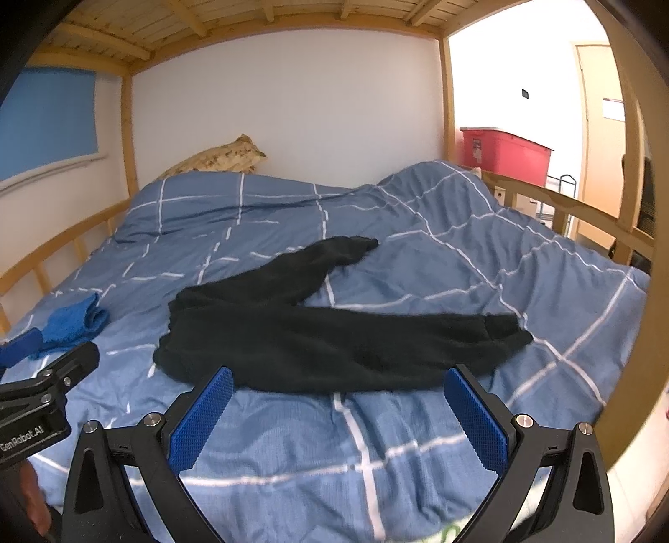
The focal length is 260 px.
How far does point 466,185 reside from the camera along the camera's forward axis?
876mm

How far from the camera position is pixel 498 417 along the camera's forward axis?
0.216 feet

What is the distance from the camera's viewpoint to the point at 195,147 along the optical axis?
3.632ft

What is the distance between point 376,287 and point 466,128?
124.1 centimetres

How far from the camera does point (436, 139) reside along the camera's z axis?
122.7 centimetres

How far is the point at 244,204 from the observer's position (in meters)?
0.927

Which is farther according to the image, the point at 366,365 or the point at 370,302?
the point at 370,302

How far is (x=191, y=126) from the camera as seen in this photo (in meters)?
1.045

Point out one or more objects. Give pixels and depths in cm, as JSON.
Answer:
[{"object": "black pants", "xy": [335, 333], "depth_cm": 36.8}, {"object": "bed", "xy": [418, 450], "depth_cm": 19.4}]

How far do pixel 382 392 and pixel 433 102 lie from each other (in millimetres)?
1527

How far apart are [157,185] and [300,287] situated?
2.759ft

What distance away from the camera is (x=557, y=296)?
1.159ft

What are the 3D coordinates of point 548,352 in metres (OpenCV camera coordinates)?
(0.280, 0.085, 0.253)

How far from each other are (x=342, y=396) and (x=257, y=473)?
134mm

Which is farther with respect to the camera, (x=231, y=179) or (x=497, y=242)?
(x=231, y=179)

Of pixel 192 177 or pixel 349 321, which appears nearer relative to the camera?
pixel 349 321

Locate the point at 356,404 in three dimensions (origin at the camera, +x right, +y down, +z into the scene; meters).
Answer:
(0.020, 0.126, 0.262)

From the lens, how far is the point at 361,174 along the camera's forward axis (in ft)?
4.223
